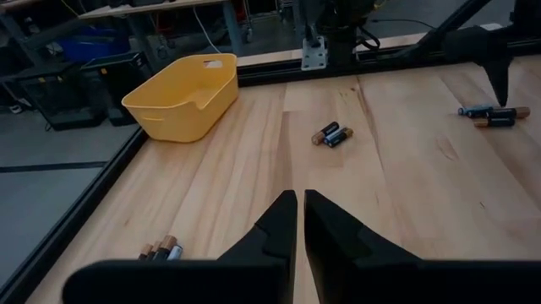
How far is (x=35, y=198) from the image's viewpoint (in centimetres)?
175.3

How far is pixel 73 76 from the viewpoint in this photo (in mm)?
2231

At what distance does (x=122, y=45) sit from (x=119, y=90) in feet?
3.399

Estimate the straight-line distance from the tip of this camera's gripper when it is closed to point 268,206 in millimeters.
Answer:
223

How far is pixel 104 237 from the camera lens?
334mm

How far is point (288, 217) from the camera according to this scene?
0.079 metres

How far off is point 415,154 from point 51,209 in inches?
79.91

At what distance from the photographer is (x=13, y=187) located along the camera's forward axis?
6.228 feet

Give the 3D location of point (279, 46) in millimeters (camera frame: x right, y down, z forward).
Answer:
(75, -1158, 2912)

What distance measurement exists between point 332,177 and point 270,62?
37.1 cm

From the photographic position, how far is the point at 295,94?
1.728 ft

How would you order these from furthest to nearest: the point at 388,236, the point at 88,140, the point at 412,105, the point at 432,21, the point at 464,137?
the point at 432,21 > the point at 88,140 > the point at 412,105 > the point at 464,137 > the point at 388,236

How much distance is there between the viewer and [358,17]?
1.583 feet

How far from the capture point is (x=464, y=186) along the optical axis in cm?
30.0

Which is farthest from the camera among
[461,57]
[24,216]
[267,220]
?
[24,216]

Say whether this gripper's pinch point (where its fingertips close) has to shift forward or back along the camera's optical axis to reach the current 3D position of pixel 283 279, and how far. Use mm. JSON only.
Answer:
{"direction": "back", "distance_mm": 67}

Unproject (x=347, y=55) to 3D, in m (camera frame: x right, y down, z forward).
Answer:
(0.147, -0.193, 0.530)

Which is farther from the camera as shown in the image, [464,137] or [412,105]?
[412,105]

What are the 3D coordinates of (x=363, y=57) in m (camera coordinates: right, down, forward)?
(0.184, -0.197, 0.554)

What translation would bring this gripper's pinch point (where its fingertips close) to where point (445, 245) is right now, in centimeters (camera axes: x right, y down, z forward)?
(15.1, 6.6, 14.4)

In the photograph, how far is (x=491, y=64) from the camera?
31.2 centimetres

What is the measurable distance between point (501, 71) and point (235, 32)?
100.33 inches

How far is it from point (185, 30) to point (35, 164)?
1.873m

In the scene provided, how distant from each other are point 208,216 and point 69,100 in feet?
8.678

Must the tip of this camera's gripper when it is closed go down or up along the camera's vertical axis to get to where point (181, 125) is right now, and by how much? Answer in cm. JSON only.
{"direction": "up", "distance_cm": 6.5}

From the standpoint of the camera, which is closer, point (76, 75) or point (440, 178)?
point (440, 178)

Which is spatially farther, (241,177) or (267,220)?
(241,177)
